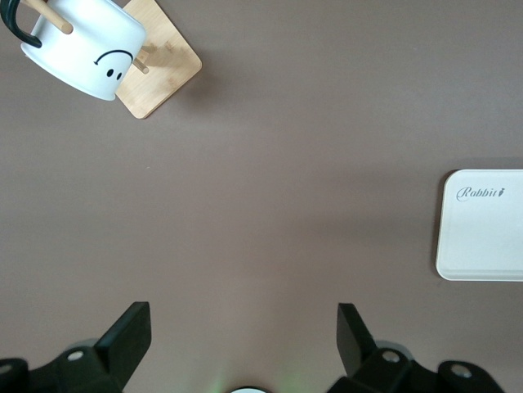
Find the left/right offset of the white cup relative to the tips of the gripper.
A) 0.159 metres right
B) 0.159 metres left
B)
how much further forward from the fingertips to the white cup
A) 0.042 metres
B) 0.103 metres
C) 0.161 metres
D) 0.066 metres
C)
